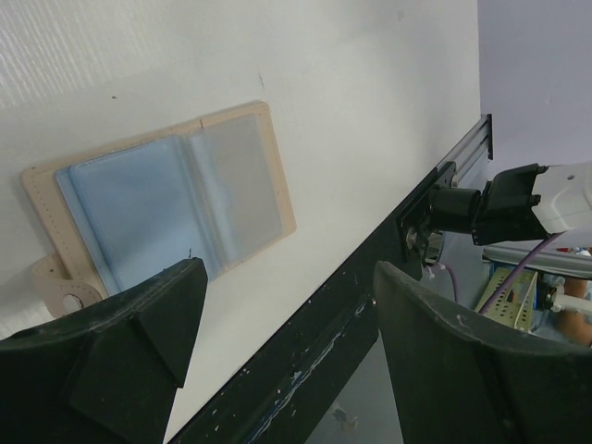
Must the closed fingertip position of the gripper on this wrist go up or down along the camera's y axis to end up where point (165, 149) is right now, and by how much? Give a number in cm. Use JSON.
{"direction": "up", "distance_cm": 6.0}

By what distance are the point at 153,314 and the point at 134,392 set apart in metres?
0.019

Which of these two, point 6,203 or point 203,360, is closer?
point 6,203

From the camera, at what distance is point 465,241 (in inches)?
26.81

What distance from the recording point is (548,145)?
0.659 metres

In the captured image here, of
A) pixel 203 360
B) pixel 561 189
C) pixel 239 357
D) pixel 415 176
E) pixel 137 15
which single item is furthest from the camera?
pixel 415 176

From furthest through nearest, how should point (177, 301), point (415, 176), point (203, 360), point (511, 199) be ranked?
point (415, 176), point (511, 199), point (203, 360), point (177, 301)

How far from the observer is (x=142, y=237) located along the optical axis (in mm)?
206

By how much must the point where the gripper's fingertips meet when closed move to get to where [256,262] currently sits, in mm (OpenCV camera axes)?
(-29, 12, 133)

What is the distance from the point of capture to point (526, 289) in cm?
78.0

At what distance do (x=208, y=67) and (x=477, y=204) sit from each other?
0.373 m

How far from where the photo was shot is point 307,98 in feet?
0.988

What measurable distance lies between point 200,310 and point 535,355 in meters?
0.119

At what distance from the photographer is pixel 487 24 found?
2.005ft

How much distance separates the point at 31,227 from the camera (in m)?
0.168

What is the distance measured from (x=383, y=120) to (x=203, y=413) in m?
0.331

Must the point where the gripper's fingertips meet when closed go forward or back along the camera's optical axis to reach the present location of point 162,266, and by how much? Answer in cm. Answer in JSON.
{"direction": "forward", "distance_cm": 6.7}

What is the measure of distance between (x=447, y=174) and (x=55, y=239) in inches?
20.43

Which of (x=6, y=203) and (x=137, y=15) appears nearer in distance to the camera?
(x=6, y=203)

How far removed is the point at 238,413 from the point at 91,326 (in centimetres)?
24.7

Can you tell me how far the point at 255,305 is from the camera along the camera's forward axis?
28.7 cm

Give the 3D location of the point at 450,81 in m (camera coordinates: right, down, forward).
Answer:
(0.221, -0.212, 0.530)

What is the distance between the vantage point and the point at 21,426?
0.186ft

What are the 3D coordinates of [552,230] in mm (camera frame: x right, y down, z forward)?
(278, 6, 395)

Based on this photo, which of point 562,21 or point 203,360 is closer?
point 203,360

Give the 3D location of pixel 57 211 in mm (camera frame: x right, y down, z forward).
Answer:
(-118, -7, 174)

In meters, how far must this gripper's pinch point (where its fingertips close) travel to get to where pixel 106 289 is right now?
0.112
